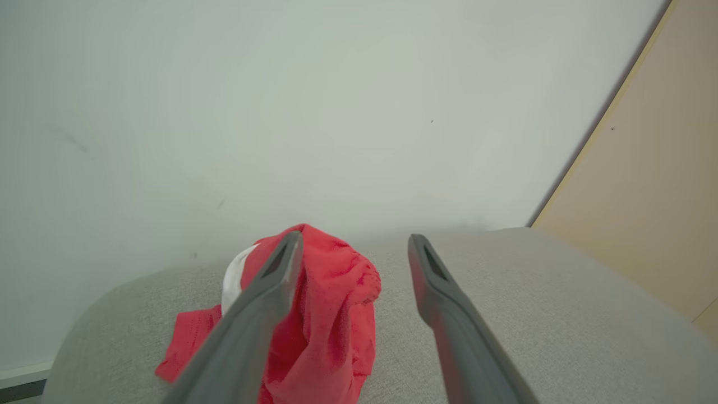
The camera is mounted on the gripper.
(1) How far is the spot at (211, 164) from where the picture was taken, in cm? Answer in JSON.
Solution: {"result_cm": 37.3}
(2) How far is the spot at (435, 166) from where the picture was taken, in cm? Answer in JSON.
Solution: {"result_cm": 59.9}
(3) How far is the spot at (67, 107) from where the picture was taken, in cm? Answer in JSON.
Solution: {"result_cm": 26.7}
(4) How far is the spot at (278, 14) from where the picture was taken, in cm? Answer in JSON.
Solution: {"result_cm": 31.5}
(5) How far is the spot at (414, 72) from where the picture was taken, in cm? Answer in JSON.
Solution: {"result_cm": 44.6}
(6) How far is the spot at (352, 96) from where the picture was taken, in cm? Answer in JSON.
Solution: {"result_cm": 41.7}
